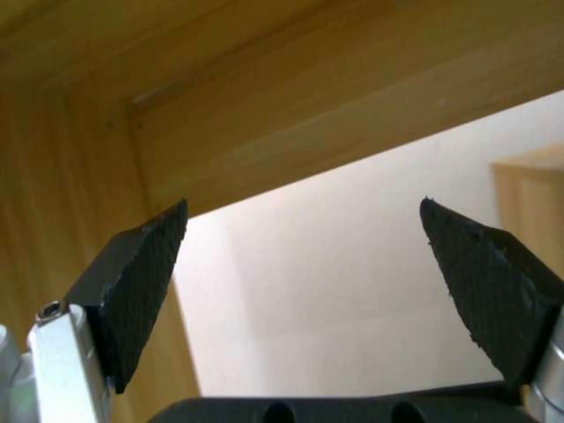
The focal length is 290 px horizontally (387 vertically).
If I'm looking through this camera, how far away is the point at (x=145, y=180)? Roughly is fine. Reply in plain English.

Looks like 52 cm.

Estimate the camera's range to the point at (x=17, y=311). Roughly is fine. Reply in plain English.

That's 31 cm.

Depth estimate for the point at (x=64, y=117), please. Roughly is fine. Reply in plain English.

The point at (x=64, y=117) sits about 38 cm away.

delta depth the point at (x=252, y=315) vs the point at (x=60, y=130)? Roughly is fine. Reply in plain English.

About 46 cm further away.

